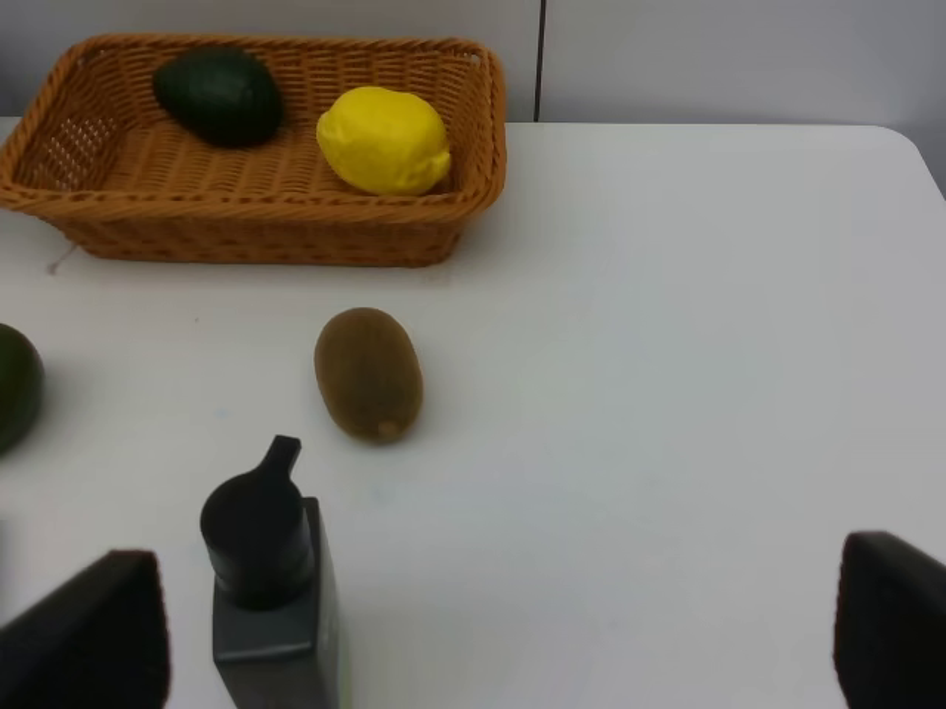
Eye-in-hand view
check: width of the kiwi seen at x=367, y=374 < 3 cm? Answer: no
Compute the depth of the pump bottle seen at x=269, y=593 in camera coordinates. Report lengths in cm. Answer: 27.5
Could you work out the distance between the kiwi seen at x=367, y=374 and the pump bottle seen at x=269, y=593 in cm? Answer: 18.3
